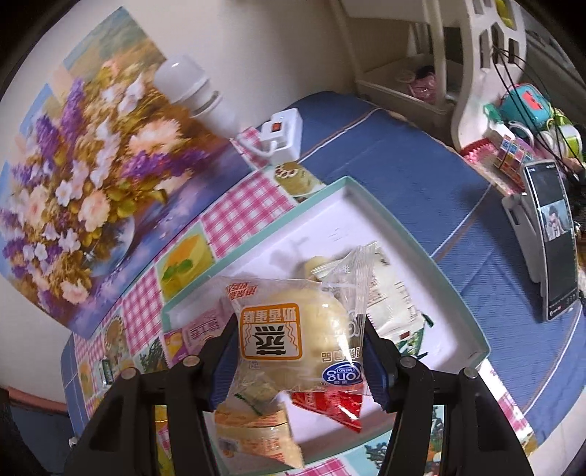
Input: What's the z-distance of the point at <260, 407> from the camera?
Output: It's roughly 17.9 centimetres from the lens.
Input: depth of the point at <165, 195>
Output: Estimated at 29.4 centimetres.
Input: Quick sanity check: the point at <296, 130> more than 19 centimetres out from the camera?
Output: Yes.
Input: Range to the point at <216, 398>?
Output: I'd estimate 6.4 centimetres.
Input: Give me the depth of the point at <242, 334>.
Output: 9.9 centimetres or so.
